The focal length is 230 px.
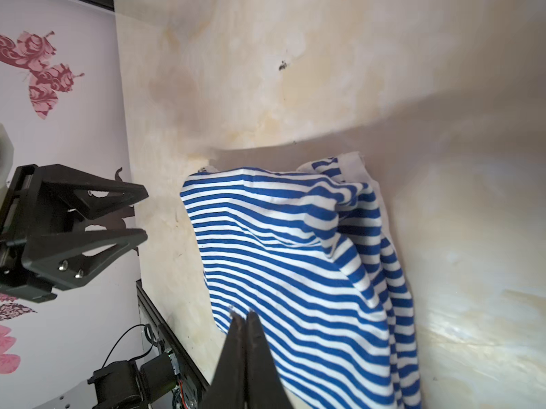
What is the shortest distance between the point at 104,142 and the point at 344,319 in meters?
0.693

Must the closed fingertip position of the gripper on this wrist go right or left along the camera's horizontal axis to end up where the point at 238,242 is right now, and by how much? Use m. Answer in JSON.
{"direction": "left", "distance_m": 0.021}

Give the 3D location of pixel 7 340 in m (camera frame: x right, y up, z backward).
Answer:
(-0.627, -0.304, -0.480)

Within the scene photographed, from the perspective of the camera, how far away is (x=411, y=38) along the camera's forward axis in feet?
0.416

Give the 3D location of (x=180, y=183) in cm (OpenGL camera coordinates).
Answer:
(-15.1, 3.3, -35.4)

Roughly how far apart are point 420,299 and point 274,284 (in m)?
0.097

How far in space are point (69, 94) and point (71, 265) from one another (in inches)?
21.94

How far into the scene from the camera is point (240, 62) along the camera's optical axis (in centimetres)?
21.9

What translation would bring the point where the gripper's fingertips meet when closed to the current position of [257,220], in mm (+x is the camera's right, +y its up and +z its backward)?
(1, 37, -63)

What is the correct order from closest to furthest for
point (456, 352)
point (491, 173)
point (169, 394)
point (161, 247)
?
point (491, 173) → point (456, 352) → point (161, 247) → point (169, 394)

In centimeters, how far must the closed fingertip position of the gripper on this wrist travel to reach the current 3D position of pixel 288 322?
10.1

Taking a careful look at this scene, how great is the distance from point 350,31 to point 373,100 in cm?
4.4

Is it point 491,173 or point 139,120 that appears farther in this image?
point 139,120

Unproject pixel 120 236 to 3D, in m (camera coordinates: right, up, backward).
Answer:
(-0.134, -0.026, -0.187)

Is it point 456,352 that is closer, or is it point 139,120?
point 456,352

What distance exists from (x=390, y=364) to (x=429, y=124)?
12.4 centimetres

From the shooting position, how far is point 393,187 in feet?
0.472

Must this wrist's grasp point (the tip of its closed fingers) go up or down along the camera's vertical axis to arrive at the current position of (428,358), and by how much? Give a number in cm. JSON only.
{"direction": "down", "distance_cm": 3.5}

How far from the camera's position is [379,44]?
0.450ft

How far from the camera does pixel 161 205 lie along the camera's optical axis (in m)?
0.428

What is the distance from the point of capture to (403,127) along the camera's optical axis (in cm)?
13.6

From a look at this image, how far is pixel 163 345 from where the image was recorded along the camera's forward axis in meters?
0.493

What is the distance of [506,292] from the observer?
120 millimetres

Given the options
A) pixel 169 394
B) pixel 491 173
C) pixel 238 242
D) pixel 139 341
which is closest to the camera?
pixel 491 173

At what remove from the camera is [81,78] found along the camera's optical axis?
516 millimetres

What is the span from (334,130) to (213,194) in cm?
11.4

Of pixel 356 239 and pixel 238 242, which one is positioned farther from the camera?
pixel 238 242
